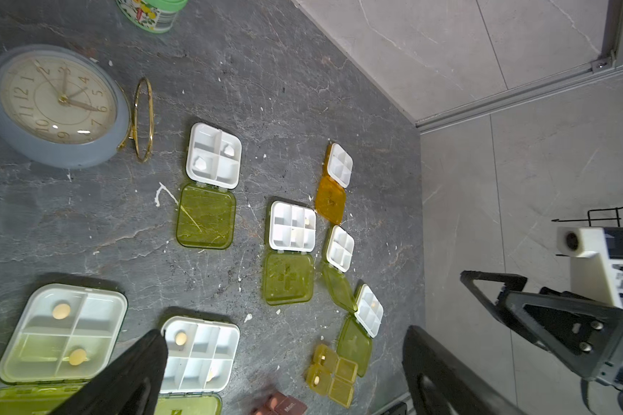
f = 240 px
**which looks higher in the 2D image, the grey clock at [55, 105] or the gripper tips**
the grey clock at [55, 105]

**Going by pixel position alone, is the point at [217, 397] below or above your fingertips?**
below

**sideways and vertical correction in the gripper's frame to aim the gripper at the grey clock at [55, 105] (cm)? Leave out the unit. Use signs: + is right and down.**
[-17.3, -7.0]

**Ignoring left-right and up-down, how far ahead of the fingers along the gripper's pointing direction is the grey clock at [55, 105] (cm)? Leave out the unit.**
13.3

